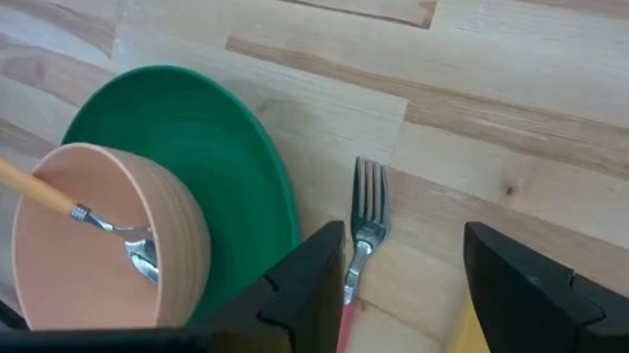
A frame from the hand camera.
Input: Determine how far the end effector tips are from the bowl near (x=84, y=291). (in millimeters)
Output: roughly 333 mm
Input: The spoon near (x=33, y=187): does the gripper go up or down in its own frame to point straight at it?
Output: down
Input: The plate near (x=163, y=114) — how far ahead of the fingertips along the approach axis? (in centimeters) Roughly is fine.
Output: roughly 22 cm
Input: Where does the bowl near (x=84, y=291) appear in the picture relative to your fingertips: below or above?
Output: below
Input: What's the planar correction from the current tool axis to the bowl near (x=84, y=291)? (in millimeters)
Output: left 241 mm and down 148 mm
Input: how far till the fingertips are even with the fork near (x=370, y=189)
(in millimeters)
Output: roughly 152 mm
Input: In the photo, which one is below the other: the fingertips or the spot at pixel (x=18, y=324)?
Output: the spot at pixel (x=18, y=324)
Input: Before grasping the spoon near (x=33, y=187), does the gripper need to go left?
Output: yes
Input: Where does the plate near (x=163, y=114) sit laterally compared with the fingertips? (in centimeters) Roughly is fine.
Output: left 18 cm
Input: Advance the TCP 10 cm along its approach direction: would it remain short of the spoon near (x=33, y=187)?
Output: yes
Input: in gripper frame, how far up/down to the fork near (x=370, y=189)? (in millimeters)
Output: down 51 mm
